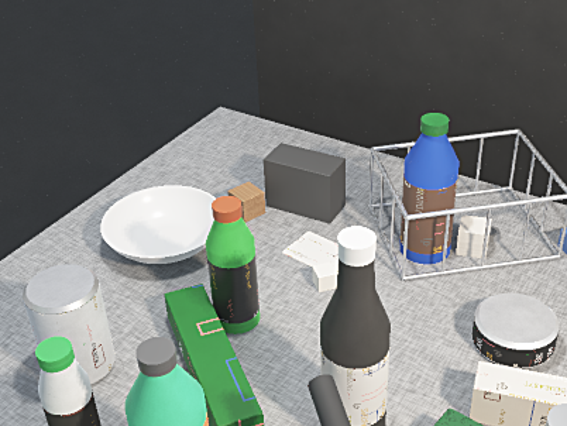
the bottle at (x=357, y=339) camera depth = 0.682 meters
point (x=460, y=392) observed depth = 0.823 meters
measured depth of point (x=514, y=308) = 0.870 meters
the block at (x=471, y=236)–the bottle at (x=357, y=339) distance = 0.348 meters
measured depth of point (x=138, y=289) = 0.971 meters
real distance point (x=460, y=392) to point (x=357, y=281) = 0.234 meters
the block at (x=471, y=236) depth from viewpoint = 0.981 meters
